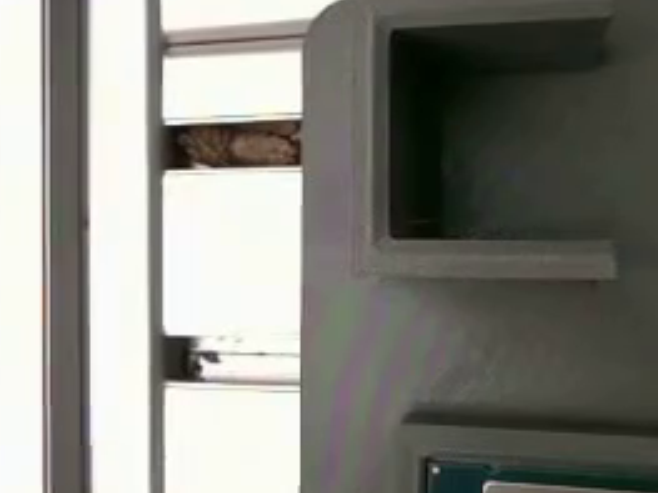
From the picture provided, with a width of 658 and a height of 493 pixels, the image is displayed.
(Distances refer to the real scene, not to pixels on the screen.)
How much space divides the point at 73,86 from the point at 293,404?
6.4 cm

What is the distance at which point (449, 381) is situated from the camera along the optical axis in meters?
0.147

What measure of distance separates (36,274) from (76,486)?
3.5cm

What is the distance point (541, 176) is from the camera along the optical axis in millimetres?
145

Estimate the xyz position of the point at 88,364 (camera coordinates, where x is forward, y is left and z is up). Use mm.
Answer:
(162, 40, -20)

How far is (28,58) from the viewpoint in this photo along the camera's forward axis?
16.0cm

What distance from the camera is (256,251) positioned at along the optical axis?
0.520 ft

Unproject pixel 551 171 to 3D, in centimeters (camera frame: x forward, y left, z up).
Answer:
(14.4, -3.1, 1.1)

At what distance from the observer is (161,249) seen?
0.161 metres

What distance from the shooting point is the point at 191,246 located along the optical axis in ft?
0.527

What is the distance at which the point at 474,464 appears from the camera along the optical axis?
0.145 m

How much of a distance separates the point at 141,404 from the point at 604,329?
0.070 meters

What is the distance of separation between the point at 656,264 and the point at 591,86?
0.085ft

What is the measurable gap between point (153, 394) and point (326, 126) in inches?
2.00

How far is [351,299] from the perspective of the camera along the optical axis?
0.150 metres

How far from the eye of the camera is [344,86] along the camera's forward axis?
0.482 ft

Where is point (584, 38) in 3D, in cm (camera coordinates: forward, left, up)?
(12.7, -3.1, 2.6)

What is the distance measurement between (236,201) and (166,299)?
2.0 centimetres
